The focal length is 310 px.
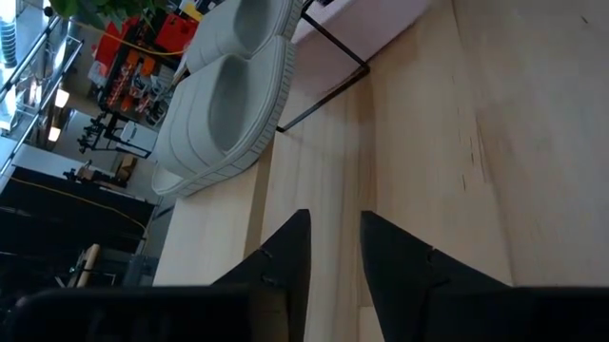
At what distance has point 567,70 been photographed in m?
0.24

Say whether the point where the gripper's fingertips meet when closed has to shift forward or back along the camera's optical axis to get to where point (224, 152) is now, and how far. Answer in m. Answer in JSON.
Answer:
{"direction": "forward", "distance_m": 0.126}

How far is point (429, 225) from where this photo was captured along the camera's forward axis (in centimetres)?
27.3

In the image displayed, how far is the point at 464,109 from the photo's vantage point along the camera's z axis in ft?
0.96

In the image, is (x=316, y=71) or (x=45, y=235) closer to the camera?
(x=316, y=71)

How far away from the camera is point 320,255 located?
362 millimetres

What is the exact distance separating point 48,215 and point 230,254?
404.9 cm

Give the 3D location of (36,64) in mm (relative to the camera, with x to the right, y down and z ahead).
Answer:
(-3305, -1348, 3733)

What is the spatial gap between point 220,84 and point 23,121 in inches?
188.43

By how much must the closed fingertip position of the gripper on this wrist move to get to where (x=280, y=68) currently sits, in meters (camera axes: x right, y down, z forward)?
(-0.030, -0.097, 0.119)

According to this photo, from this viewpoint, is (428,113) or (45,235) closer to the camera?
(428,113)

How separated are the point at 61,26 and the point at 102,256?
11.178 feet

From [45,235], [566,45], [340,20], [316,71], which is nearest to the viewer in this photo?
[566,45]

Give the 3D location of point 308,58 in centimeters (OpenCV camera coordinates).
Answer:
(0.3, -16.1, 42.8)

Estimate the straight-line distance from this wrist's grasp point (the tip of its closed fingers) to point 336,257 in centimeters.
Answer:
24.4

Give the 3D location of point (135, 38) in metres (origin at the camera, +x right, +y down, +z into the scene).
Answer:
(-1.442, -1.146, 2.574)

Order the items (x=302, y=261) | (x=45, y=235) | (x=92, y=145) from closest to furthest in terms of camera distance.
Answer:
1. (x=302, y=261)
2. (x=45, y=235)
3. (x=92, y=145)

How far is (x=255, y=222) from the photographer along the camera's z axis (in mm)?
216

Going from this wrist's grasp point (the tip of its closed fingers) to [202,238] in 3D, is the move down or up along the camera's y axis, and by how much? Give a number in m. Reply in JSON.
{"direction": "down", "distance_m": 0.038}

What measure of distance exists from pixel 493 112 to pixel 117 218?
13.705 feet

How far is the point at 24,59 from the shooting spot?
12.108ft

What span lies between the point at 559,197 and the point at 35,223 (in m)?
4.13

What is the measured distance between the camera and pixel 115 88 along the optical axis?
2836mm

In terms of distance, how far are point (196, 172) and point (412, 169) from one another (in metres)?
0.21

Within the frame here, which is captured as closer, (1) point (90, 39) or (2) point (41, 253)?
(2) point (41, 253)

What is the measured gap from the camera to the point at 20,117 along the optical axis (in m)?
3.63

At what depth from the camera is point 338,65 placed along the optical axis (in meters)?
0.43
